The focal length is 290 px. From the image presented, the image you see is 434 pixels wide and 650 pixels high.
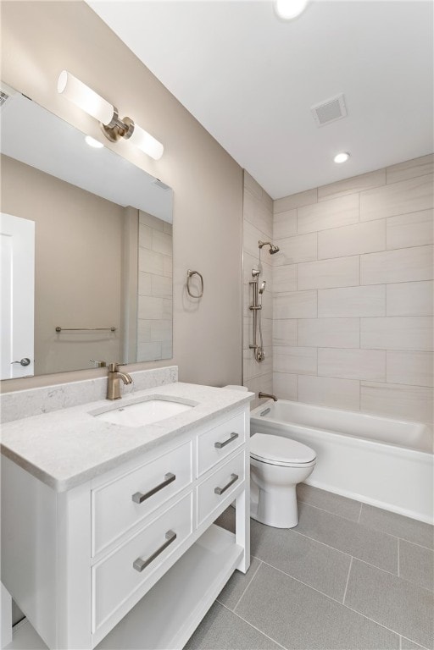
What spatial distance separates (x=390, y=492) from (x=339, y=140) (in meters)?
2.52

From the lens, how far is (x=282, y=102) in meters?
1.80

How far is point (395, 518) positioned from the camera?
1825 millimetres

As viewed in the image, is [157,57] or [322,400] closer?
[157,57]

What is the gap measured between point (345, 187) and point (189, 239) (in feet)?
5.85

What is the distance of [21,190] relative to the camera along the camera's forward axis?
1038 mm

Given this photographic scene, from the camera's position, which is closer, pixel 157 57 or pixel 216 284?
pixel 157 57

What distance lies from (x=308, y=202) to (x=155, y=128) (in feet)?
5.91

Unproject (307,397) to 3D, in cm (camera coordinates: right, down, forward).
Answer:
(90, 72, 287)

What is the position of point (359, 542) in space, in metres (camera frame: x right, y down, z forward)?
(0.80, 1.22, 1.61)

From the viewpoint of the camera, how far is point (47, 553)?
687 millimetres

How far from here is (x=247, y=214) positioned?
2588 millimetres

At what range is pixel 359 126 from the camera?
2.01 metres

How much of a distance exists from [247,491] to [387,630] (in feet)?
2.33

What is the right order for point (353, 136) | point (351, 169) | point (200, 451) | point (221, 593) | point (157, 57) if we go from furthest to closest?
point (351, 169), point (353, 136), point (157, 57), point (221, 593), point (200, 451)

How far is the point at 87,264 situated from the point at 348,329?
90.5 inches

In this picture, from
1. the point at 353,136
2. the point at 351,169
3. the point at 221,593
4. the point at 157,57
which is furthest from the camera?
the point at 351,169

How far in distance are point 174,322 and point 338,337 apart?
1.71m

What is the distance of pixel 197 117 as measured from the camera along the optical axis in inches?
75.7

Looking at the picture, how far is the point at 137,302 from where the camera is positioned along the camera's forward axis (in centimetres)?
148

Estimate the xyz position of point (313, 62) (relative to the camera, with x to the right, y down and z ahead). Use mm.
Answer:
(511, -1399, 1527)

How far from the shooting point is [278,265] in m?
3.06

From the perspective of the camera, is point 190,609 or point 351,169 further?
point 351,169
